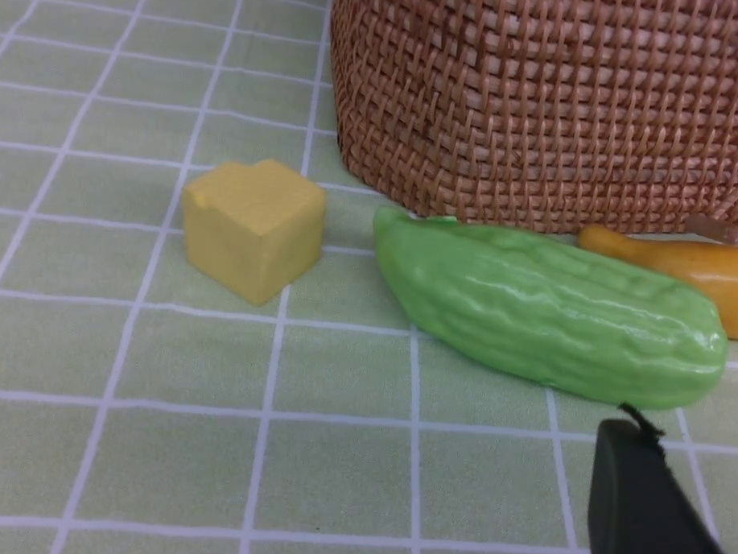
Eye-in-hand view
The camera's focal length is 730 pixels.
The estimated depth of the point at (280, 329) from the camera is 25.6cm.
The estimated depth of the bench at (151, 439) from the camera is 22.1cm.
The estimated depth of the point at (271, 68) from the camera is 36.8cm.
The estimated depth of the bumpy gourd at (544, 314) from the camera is 22.7cm.
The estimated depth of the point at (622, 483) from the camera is 8.9cm.
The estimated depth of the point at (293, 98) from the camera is 35.3cm.
